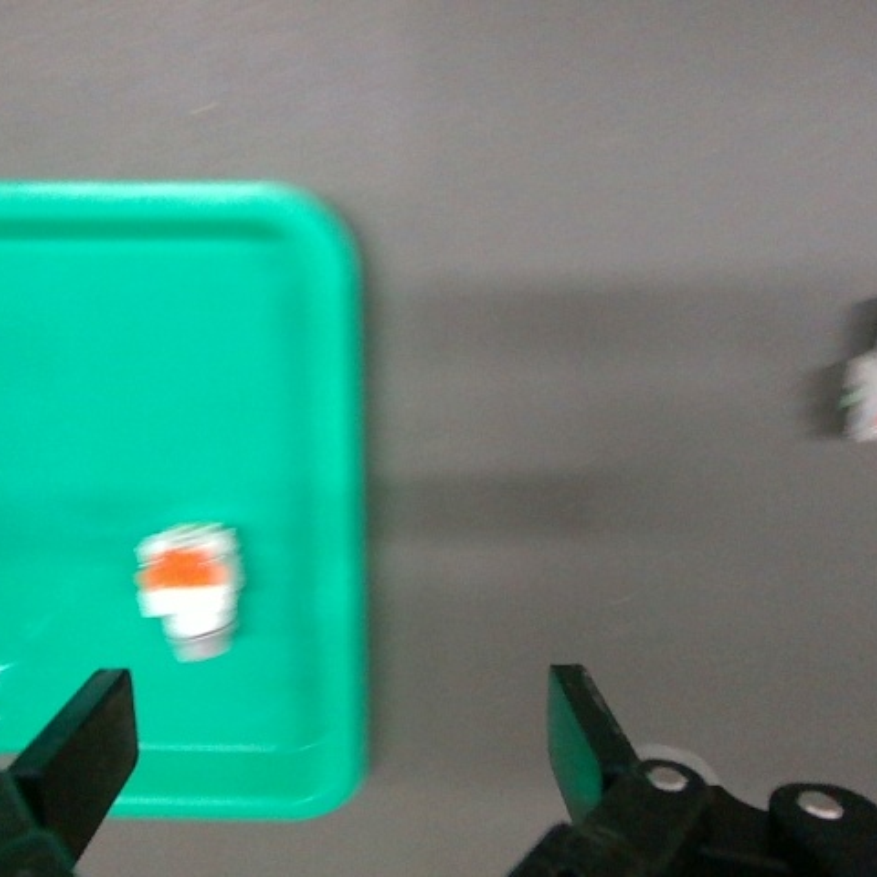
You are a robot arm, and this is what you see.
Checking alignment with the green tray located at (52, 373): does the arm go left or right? Left.
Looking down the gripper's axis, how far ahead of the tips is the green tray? Approximately 172 millimetres.
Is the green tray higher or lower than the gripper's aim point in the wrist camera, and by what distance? Up: 81 millimetres.
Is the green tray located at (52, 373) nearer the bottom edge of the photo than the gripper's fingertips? No.
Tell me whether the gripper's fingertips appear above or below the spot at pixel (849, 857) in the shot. Above.
